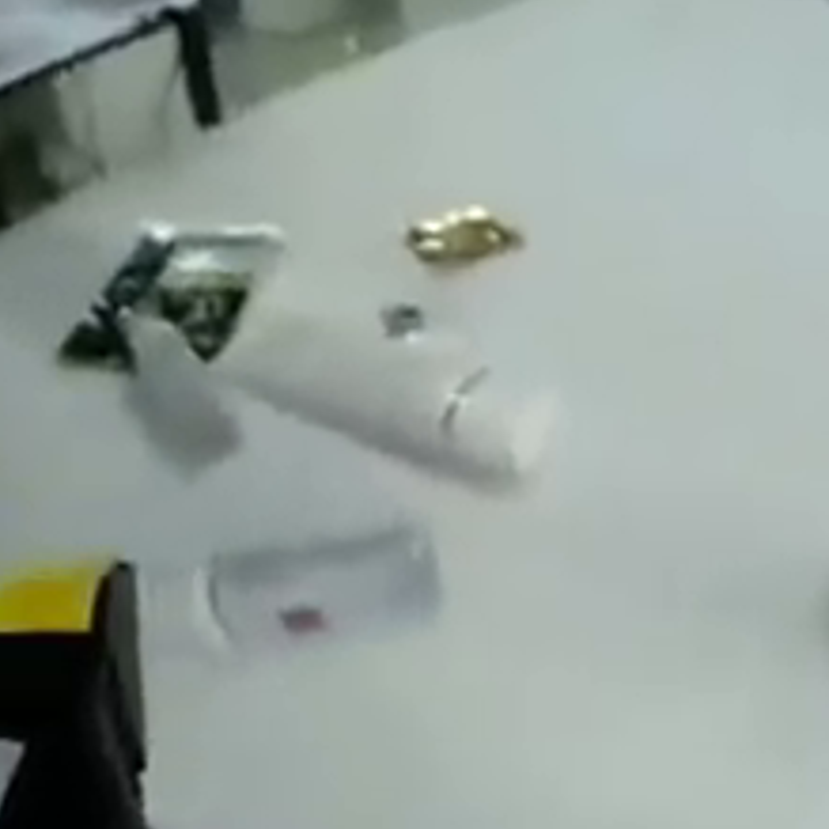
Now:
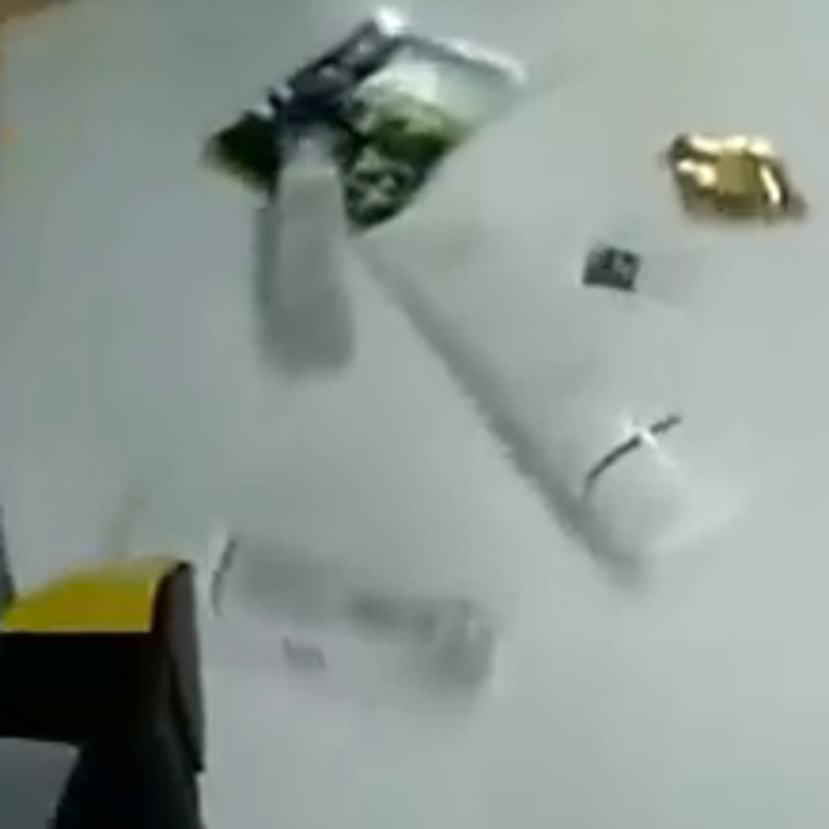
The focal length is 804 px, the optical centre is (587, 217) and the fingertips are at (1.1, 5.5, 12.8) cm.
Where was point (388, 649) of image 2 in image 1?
[368, 573]
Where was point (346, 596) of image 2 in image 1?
[312, 550]
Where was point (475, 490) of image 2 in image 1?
[366, 480]
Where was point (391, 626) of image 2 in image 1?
[358, 559]
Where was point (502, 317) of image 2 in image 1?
[339, 370]
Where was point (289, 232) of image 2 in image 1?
[157, 376]
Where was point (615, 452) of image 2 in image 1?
[450, 409]
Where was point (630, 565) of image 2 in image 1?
[503, 478]
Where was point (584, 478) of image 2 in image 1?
[441, 430]
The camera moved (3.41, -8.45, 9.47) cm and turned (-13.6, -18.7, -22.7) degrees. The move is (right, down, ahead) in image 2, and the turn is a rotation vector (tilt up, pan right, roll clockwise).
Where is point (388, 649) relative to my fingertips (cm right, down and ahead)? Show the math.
Match in image 1: (368, 573)
Lens distortion: too large to triangulate
Depth ≈ 20.0 cm
Right of the camera ≈ -5.7 cm
Down from the camera ≈ 12.3 cm
From the fingertips = (right, down, depth) − fingertips = (-5.7, 12.3, 20.0) − (1.1, 5.5, 12.8) = (-6.8, 6.8, 7.2) cm
Would the fingertips close on that exact spot? no
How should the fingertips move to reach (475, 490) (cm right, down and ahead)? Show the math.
Match in image 1: (366, 480)
Lens distortion: noticeable, but triangulation still works here
Without the rotation = (366, 480) rotated by (13.6, 18.7, 22.7) degrees = (591, 230)
Parallax in y = 230 − 490 = -260 px
Pixels from centre = 230 − 217 = 13 px
Depth = (focal length × move down − pixels from centre × move ahead) / parallax = (804 × (-8.45) − 13 × 9.47) / (-260) = (-6793.8 − 123.11) / (-260) = -6916.91 / (-260) = 26.6 cm
Right of the camera ≈ -3.9 cm
Down from the camera ≈ 9.5 cm
From the fingertips = (right, down, depth) − fingertips = (-3.9, 9.5, 26.6) − (1.1, 5.5, 12.8) = (-5.0, 4.0, 13.8) cm
Would the fingertips close on that exact spot? no
